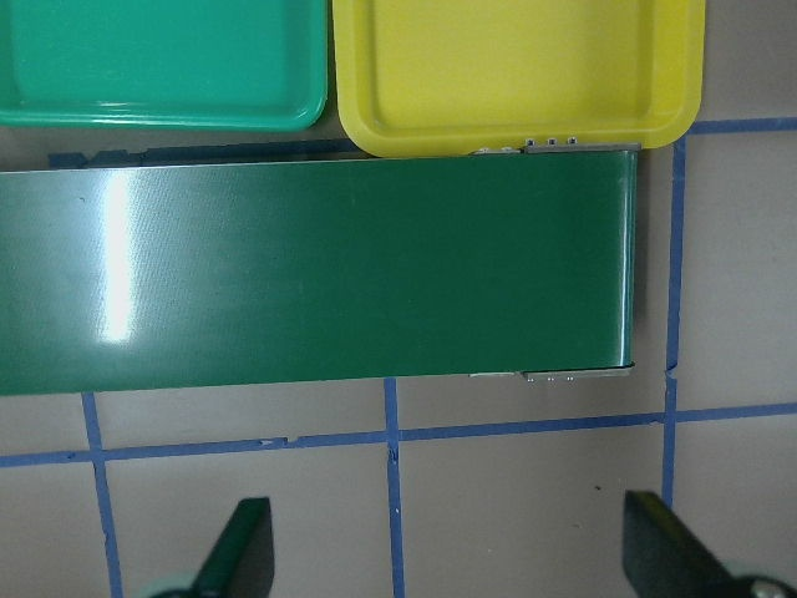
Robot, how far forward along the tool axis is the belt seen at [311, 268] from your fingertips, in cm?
23.4
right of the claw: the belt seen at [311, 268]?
No
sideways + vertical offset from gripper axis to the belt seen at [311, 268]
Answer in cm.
left by 7.4, up by 5.6
